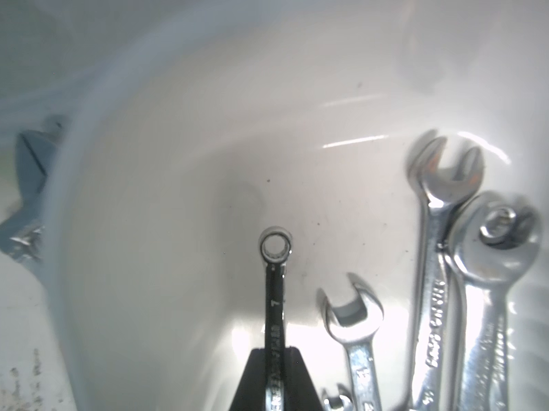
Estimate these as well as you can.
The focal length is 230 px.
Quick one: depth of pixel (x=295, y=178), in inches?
It's roughly 4.0 in from the lens.
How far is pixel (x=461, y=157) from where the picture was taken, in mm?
Roughly 96 mm.
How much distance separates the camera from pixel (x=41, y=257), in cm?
Maybe 11.1 cm.
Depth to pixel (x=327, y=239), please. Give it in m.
Roughly 0.105 m.
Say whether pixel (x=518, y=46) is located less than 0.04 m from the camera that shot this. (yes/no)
No
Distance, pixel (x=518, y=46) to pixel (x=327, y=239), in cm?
The distance is about 9.9 cm.
